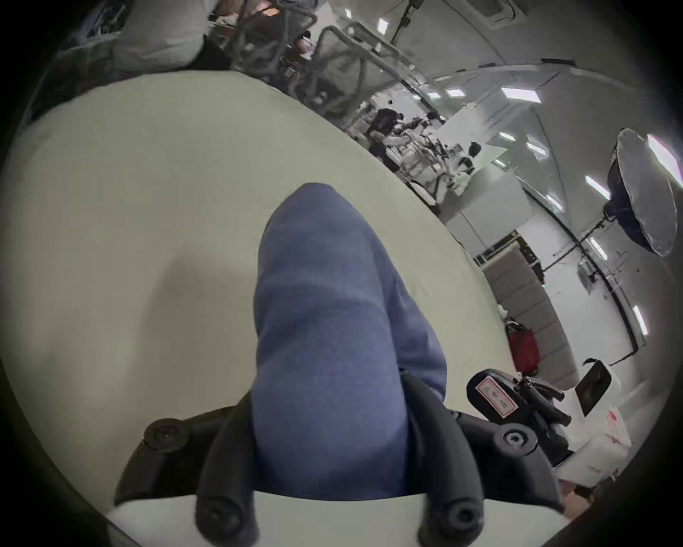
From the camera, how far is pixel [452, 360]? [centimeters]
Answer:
Roughly 31.0 cm from the viewpoint.
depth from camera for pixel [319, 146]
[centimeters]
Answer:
46.5 cm, roughly.
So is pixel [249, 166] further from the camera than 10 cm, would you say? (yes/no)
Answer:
Yes.
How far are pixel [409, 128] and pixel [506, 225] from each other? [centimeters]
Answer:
The distance is about 243.1 cm.
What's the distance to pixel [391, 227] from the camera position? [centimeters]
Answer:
Somewhere near 43.9 cm.
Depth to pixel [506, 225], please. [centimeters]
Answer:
275.3 cm or so.
